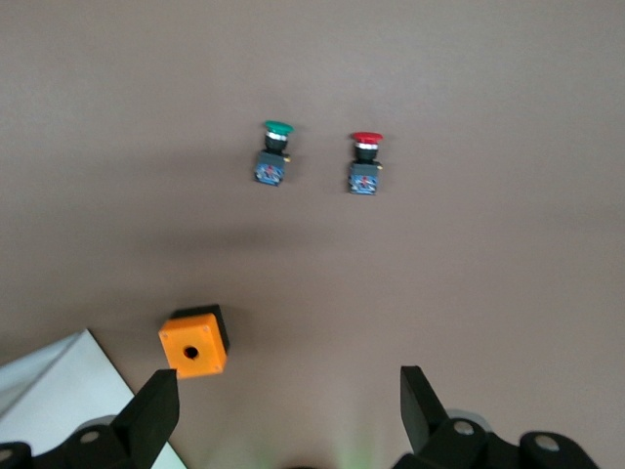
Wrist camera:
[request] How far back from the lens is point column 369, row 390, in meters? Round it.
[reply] 0.63 meters
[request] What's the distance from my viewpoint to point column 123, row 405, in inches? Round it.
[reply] 23 inches
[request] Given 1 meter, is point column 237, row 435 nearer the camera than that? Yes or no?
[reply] yes
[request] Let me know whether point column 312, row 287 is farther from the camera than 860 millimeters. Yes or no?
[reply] no
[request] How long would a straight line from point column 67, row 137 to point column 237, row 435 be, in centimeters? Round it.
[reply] 54 centimeters
